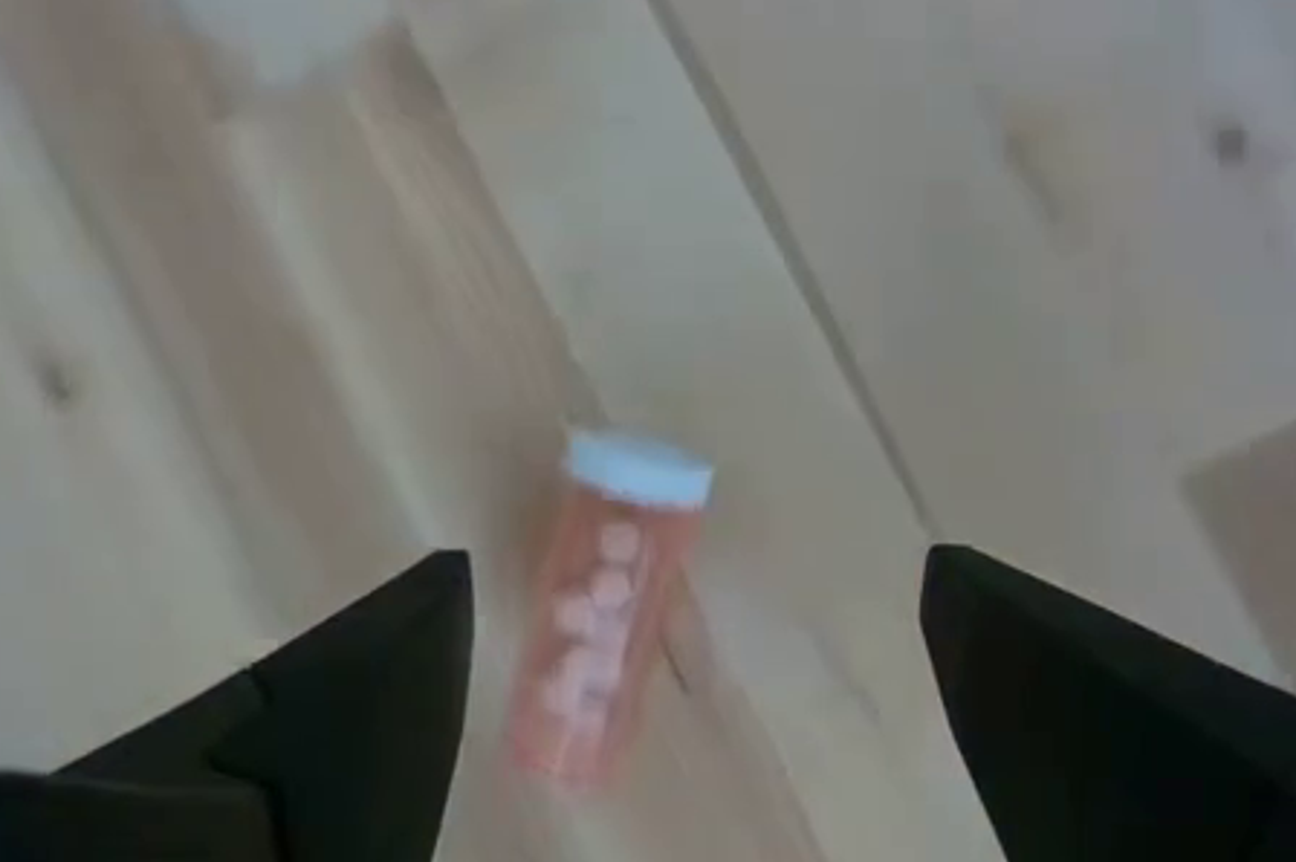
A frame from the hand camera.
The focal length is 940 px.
Before the grasp: does the bottle at pixel [600, 608] fit within a 0.05 metres grip aperture?
A: Yes
B: No
A
What size is the bottle at pixel [600, 608] along its longest edge?
A: 0.071 metres
B: 0.045 metres
C: 0.028 metres
A
